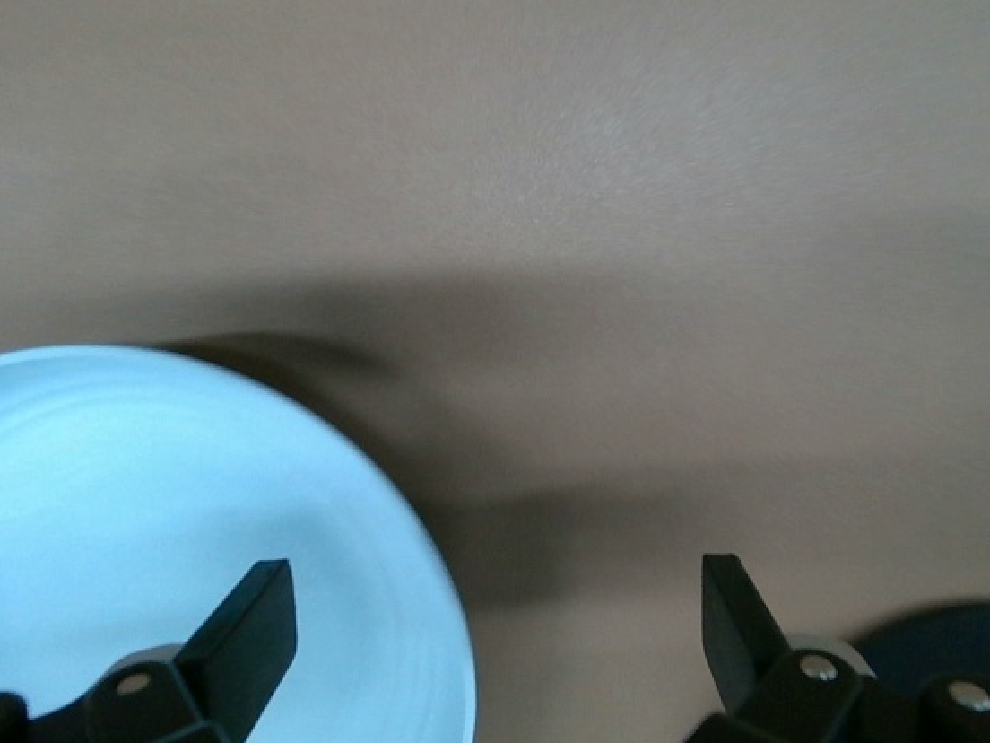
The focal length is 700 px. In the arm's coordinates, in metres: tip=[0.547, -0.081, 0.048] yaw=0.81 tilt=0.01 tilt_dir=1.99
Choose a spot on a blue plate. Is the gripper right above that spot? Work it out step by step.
Blue plate: pixel (135, 476)
Going straight down, the gripper lands at: (507, 489)
Error right in the image ≈ -0.116 m
Error up in the image ≈ 0.006 m
Image right, in the arm's axes = (cos(yaw), sin(yaw)) = (cos(0.81), sin(0.81)) = (0.689, 0.724)
Image up, in the arm's axes = (-sin(yaw), cos(yaw)) = (-0.724, 0.689)
Move = error right * image right + error up * image up = -0.116 * (0.689, 0.724) + 0.006 * (-0.724, 0.689) = (-0.084, -0.080) m
New position = tip + move = (0.547, -0.081) + (-0.084, -0.080) = (0.463, -0.161) m
Length of the move = sqrt((-0.084)^2 + (-0.080)^2) = 0.116 m
Lined up (within 0.02 m)? 0.116 >= 0.02, so no
